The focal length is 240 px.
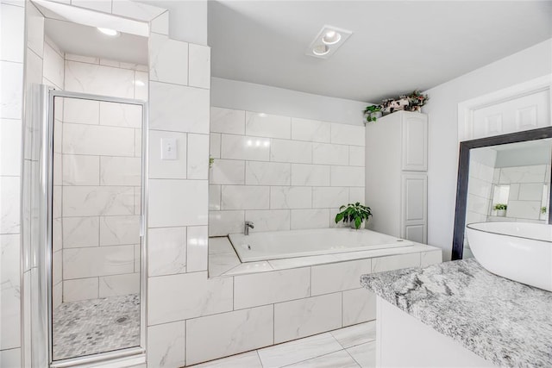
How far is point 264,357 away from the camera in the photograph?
5.12 feet

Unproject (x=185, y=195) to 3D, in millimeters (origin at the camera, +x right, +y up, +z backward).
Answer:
(-566, -70, -1485)

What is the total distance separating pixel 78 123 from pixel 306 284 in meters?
1.90

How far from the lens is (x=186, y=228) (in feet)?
4.87

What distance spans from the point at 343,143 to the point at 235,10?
2089 mm

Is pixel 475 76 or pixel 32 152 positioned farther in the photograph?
pixel 475 76

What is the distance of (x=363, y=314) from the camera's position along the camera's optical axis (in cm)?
194

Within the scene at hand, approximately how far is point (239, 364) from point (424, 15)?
8.71 feet

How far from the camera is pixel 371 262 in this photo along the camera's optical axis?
76.3 inches

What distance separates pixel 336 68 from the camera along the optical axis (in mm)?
2389

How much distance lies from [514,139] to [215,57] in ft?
8.81

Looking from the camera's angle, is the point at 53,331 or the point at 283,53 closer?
the point at 53,331

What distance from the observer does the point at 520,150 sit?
1.93 meters

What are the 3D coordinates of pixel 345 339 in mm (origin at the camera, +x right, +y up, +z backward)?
(512, -1151, -1745)

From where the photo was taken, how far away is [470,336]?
0.46m

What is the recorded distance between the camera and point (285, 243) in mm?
2768

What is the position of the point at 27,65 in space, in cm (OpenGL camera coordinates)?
(-133, 64, -126)

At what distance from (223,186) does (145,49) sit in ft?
4.78

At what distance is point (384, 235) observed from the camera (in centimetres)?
271

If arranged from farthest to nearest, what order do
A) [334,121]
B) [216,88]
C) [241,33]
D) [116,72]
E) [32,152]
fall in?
[334,121] > [216,88] > [116,72] > [241,33] > [32,152]

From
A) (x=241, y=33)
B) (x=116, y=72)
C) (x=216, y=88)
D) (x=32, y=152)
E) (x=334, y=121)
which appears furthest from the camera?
(x=334, y=121)

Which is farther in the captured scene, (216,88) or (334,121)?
(334,121)

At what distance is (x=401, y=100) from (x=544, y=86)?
1187 millimetres
